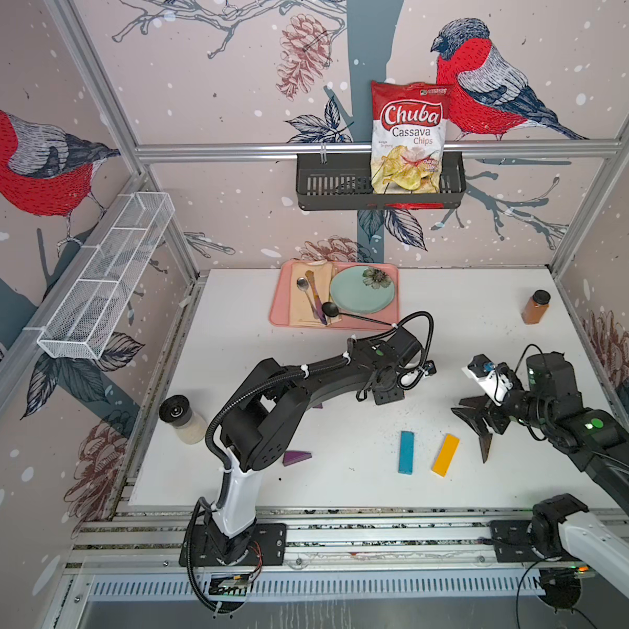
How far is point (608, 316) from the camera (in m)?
1.03
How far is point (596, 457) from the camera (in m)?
0.52
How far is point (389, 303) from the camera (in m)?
1.11
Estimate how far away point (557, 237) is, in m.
1.19
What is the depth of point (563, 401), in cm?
58.5
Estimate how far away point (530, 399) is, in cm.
65.6
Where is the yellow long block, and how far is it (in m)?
(444, 460), 0.856 m
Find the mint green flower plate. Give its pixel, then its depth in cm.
(360, 289), 116.3 cm
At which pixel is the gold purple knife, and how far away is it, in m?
(311, 273), 1.220 m
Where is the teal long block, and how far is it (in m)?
(407, 438), 0.879 m
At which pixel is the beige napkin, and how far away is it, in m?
(311, 285), 1.183 m
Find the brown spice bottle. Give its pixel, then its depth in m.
(535, 308), 1.039 m
